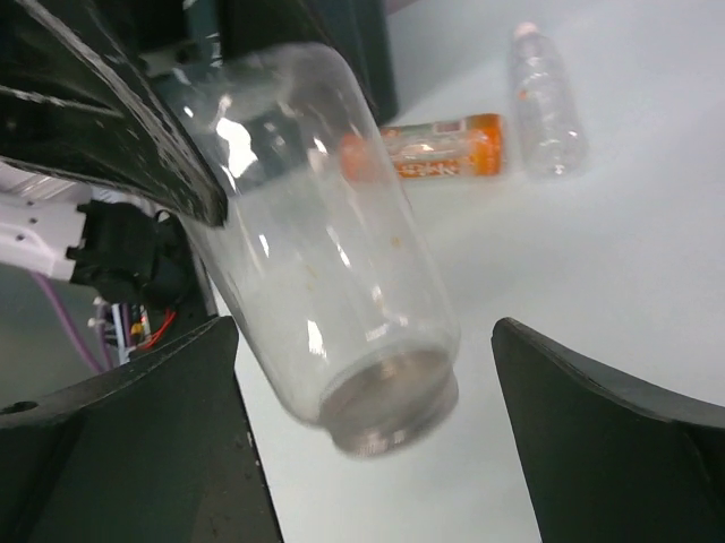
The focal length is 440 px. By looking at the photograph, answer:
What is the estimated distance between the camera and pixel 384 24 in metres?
0.432

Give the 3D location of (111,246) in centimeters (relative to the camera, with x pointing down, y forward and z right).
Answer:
(-2.7, 41.6, -24.2)

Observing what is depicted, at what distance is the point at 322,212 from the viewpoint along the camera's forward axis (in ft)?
0.412

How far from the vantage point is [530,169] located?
1.604 ft

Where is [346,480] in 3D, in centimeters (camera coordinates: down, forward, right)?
(19.4, 41.5, -2.0)

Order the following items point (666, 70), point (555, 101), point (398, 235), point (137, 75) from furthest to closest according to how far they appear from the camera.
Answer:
point (666, 70), point (555, 101), point (398, 235), point (137, 75)

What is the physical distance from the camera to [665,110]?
1.572 feet

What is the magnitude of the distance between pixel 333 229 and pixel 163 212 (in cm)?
52.7

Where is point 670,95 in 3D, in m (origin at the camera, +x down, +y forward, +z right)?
(-0.198, 0.485, 0.335)

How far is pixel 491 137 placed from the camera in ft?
1.470

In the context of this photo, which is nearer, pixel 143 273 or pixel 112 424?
pixel 112 424

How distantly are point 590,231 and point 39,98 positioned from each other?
45.6 centimetres

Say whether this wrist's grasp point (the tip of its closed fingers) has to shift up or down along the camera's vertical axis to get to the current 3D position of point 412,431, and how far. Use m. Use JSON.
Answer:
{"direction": "down", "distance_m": 0.035}

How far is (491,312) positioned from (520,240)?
3.35 inches

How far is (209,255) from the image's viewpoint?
13.3 centimetres

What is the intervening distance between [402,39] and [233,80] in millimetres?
566

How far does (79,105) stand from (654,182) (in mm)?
502

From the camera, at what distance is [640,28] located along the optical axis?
52.7 cm

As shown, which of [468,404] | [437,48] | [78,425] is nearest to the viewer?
[78,425]

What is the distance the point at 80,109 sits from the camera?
118 millimetres

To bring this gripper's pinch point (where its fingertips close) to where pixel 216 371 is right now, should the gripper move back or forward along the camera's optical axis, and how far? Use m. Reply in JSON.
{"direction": "back", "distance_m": 0.020}

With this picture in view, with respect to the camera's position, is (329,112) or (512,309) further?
(512,309)

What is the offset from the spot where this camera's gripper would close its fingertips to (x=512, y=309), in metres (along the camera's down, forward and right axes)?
(0.018, 0.288, 0.144)

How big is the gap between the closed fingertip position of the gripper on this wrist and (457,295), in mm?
320

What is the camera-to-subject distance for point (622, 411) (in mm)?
73

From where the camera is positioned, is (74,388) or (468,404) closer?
(74,388)

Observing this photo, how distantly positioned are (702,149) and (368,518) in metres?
0.496
